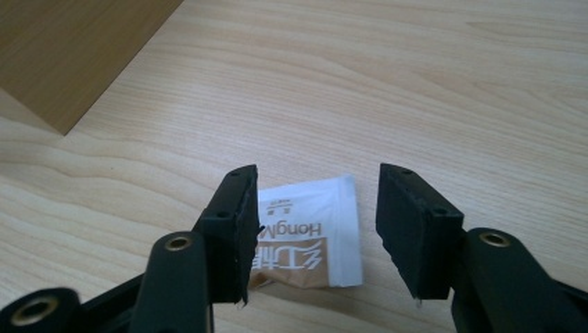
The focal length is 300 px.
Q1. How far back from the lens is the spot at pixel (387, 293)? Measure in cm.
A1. The spot at pixel (387, 293) sits about 12.7cm away.

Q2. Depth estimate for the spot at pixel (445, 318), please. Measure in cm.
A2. Somewhere near 12.0cm.

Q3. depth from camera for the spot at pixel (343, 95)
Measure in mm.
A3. I'd say 183mm.

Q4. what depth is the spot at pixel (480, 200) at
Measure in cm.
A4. Close to 14.3cm.

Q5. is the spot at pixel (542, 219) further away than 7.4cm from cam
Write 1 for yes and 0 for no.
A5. 1

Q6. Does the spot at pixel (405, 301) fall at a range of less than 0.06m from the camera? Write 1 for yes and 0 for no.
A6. 0

